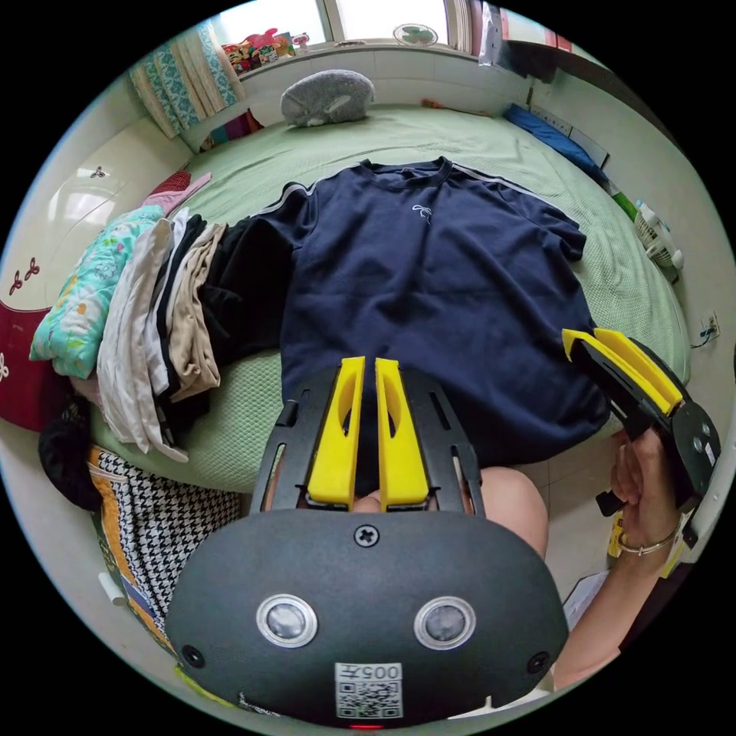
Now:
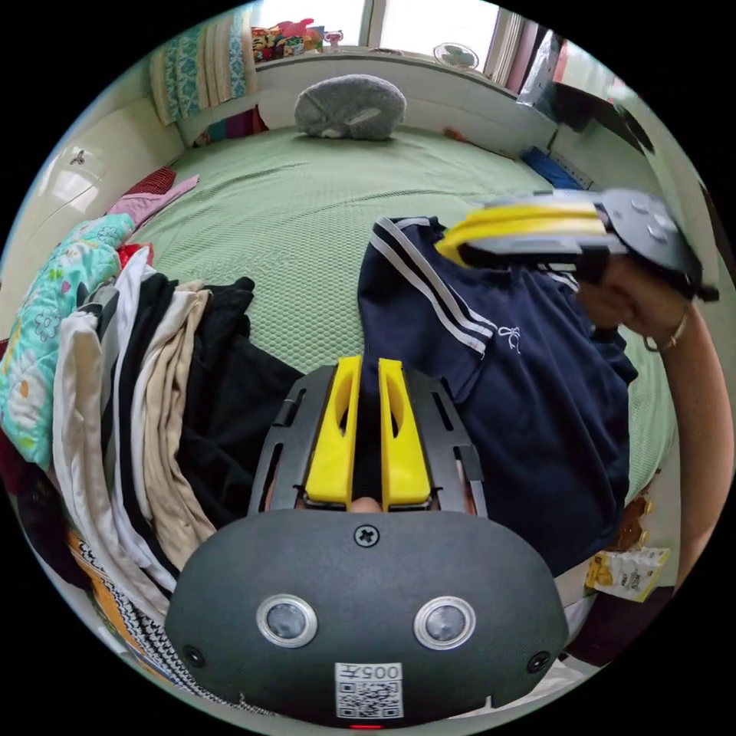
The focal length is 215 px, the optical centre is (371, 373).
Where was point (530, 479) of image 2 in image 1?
[460, 312]
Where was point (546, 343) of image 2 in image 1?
[470, 220]
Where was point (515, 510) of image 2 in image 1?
[446, 337]
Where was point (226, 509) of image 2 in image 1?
[219, 322]
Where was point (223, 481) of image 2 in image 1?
[221, 303]
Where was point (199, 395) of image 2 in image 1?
[218, 266]
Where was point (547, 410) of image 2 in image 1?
[471, 260]
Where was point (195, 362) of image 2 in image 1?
[218, 252]
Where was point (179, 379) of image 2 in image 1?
[207, 261]
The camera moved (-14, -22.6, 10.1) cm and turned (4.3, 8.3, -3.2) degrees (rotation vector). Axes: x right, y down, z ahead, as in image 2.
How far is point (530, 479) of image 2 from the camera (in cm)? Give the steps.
In image 1: (460, 312)
Lens distortion: too large to triangulate
Depth ≈ 24.8 cm
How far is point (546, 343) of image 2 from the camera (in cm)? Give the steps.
In image 1: (470, 220)
Lens distortion: too large to triangulate
Depth ≈ 30.5 cm
